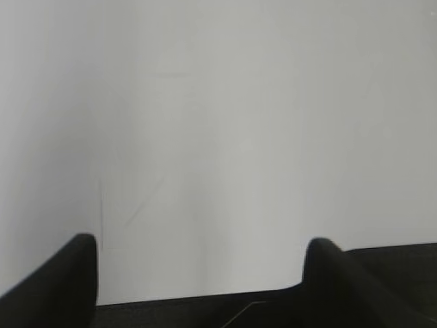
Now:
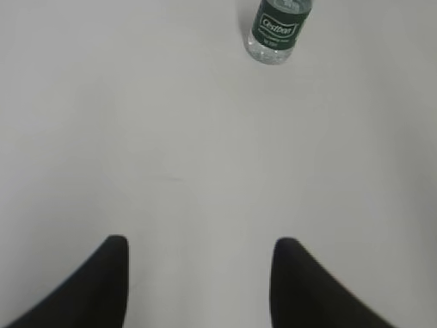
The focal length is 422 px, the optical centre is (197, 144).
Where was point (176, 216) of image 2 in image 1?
[185, 121]
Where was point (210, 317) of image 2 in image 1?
[228, 225]
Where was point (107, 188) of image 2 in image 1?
[104, 98]
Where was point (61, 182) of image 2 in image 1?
[53, 95]
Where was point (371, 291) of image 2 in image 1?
[400, 180]
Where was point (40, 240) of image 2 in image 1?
[44, 165]
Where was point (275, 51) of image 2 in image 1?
out of view
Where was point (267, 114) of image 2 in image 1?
out of view
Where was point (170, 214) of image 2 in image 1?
[178, 120]
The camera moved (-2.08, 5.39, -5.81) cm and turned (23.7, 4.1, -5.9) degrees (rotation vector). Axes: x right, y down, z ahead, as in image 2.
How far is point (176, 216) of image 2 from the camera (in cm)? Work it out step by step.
Match in image 1: (185, 121)
Lens distortion: small
Without the rotation = (185, 121) rotated by (-23.7, -4.1, 5.9) degrees = (146, 300)
Disparity in y = 300 - 216 = 84 px
Pixels from centre = 300 - 144 = 156 px
Depth = (focal length * move down - pixels from centre * move ahead) / disparity = (422 * 5.39 - 156 * (-5.81)) / 84 = (2274.58 - (-906.36)) / 84 = 3180.94 / 84 = 37.9 cm
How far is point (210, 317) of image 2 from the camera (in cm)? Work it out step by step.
Match in image 1: (228, 225)
Lens distortion: small
Without the rotation = (228, 225) rotated by (-23.7, -4.1, 5.9) degrees = (180, 436)
Disparity in y = 436 - 317 = 119 px
Pixels from centre = 436 - 144 = 292 px
Depth = (focal length * move down - pixels from centre * move ahead) / disparity = (422 * 5.39 - 292 * (-5.81)) / 119 = (2274.58 - (-1696.52)) / 119 = 3971.1 / 119 = 33.4 cm
